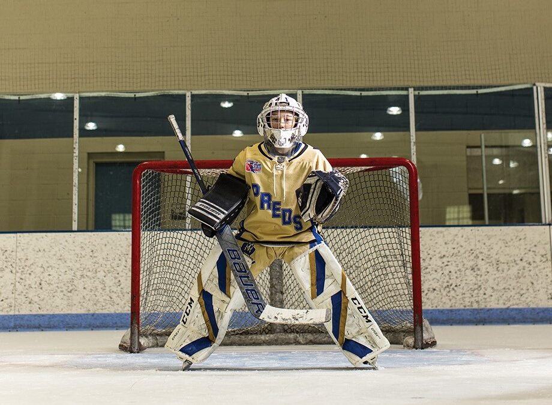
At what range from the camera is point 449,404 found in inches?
69.2

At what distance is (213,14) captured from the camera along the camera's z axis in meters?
6.16

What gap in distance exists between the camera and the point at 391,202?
4227 mm

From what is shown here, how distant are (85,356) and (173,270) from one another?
1.29 meters

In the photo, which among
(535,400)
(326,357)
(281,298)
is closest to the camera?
(535,400)

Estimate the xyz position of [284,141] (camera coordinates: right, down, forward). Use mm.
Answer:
(30, -224, 2592)

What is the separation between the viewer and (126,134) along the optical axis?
5734 mm

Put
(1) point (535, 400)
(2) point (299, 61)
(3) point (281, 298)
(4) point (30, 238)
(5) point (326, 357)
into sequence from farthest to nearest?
(2) point (299, 61), (4) point (30, 238), (3) point (281, 298), (5) point (326, 357), (1) point (535, 400)

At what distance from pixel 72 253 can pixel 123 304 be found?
515 millimetres

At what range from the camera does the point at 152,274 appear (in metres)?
4.16

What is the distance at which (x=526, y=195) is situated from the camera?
212 inches

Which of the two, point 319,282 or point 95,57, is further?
point 95,57

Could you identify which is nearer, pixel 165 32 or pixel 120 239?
pixel 120 239

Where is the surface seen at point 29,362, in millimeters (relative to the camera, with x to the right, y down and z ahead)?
(-1018, 662, 2926)

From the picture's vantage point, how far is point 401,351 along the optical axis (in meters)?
3.37

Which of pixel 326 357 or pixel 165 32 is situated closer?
pixel 326 357

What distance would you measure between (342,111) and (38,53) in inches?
106

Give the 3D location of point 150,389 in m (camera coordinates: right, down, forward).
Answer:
(-0.36, 0.54, 2.06)

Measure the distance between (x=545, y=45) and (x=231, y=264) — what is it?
4.66 m

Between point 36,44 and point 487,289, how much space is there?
4.25 metres

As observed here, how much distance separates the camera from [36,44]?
20.2ft

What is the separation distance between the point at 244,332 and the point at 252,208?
58.6 inches

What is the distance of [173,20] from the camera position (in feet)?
20.2
